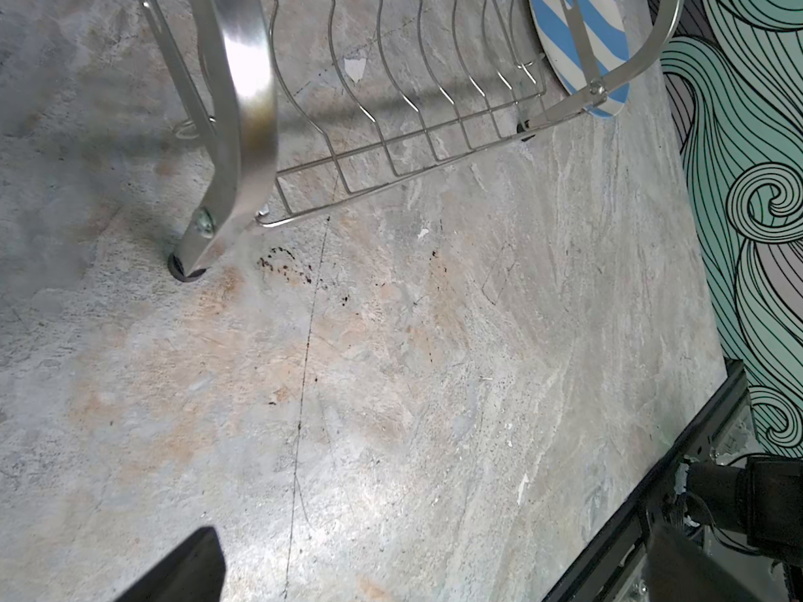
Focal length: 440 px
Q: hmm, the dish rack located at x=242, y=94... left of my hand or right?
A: Easy: left.
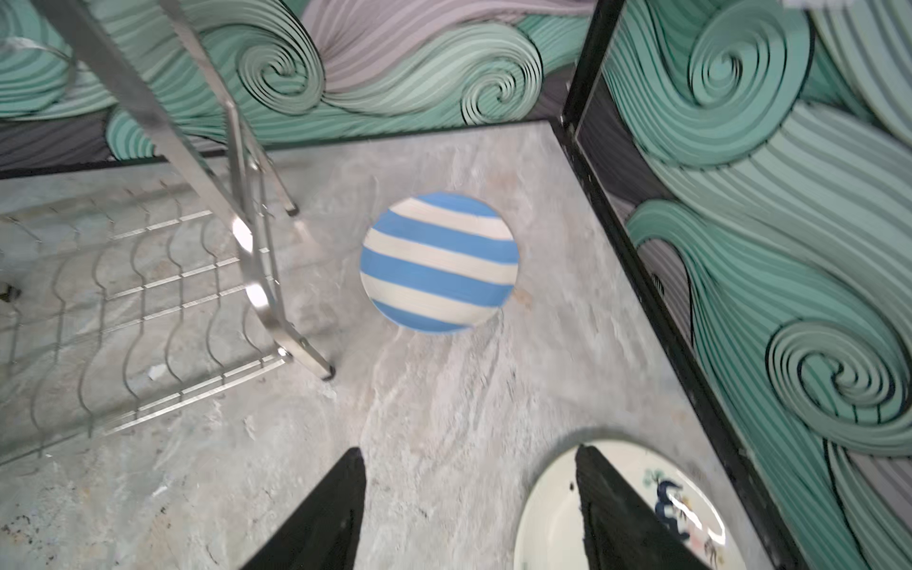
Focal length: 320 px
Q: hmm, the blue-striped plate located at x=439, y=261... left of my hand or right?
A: Easy: left.
